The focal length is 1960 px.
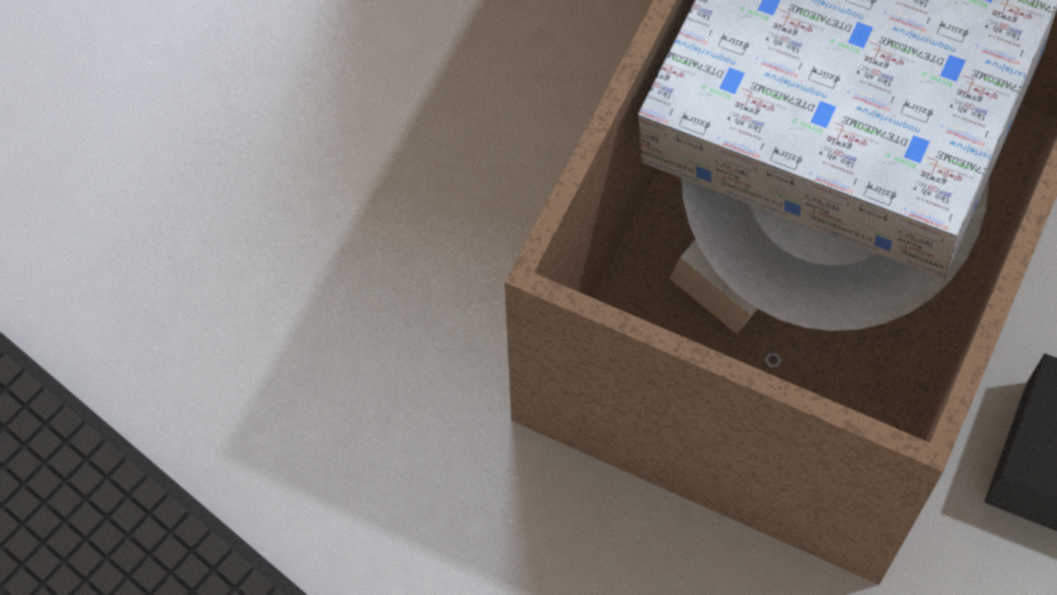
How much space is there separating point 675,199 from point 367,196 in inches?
8.41

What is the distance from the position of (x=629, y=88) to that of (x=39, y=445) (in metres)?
0.454

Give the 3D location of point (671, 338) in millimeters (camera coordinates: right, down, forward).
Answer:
(79, 22, 1077)

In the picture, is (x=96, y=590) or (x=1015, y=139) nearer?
(x=96, y=590)

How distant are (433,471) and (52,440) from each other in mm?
248

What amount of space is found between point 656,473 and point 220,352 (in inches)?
11.99

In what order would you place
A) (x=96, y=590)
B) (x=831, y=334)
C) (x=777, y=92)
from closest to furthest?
(x=777, y=92) → (x=96, y=590) → (x=831, y=334)

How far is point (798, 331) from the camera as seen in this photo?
1314 mm

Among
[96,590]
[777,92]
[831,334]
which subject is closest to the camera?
[777,92]

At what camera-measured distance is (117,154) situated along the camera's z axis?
1377 millimetres

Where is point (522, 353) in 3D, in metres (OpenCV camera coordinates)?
(-0.004, 0.033, 1.176)

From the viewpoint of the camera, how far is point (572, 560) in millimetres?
1254

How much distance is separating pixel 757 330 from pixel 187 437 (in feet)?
1.264

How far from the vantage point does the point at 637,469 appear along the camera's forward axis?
126.4cm

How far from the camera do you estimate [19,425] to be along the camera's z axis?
1.277 metres

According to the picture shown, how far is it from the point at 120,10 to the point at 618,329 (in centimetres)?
53.9

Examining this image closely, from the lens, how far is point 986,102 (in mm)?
1127

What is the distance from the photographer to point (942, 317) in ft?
4.322

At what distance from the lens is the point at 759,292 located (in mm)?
1216

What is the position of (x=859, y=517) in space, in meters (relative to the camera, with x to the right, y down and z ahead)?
(0.196, 0.130, 1.159)

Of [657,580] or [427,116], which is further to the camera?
[427,116]

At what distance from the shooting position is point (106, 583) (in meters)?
1.233

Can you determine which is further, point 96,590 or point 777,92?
point 96,590
